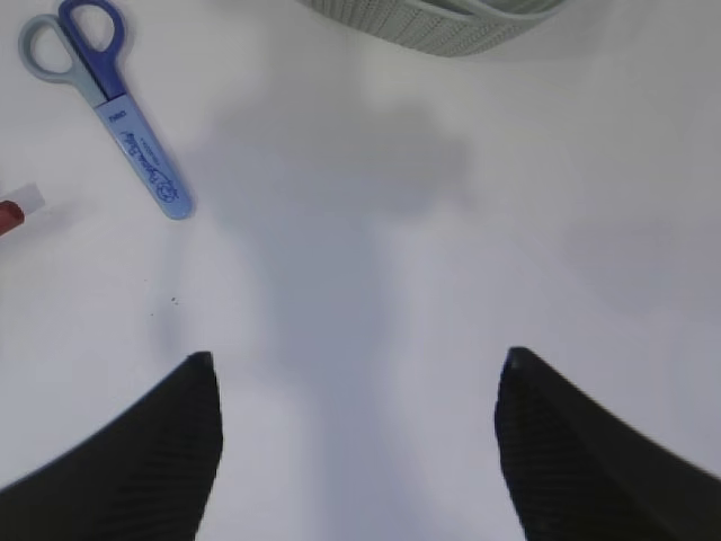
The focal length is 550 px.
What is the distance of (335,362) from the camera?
31.0 centimetres

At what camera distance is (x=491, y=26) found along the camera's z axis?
0.796ft

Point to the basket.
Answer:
(451, 17)

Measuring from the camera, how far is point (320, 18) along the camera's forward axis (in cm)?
31.1

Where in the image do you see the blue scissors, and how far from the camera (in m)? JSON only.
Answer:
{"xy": [107, 96], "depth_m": 0.286}

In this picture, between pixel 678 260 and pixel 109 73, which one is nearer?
pixel 109 73

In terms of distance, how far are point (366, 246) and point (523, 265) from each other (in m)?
0.095

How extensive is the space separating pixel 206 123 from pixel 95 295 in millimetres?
108

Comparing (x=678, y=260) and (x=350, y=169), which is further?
(x=678, y=260)

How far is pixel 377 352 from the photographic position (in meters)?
0.314

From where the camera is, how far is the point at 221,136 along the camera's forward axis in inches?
11.86

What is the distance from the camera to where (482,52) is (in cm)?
32.6

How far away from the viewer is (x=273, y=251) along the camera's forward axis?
305 mm

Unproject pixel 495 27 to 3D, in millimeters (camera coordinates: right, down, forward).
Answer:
(58, -97, 244)

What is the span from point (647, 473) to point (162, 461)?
7.0 cm

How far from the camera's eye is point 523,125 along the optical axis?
1.085ft

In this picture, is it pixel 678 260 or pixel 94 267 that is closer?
pixel 94 267

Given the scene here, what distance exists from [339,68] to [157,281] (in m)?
0.154

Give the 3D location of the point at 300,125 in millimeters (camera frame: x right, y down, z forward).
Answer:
(-35, -69, 309)
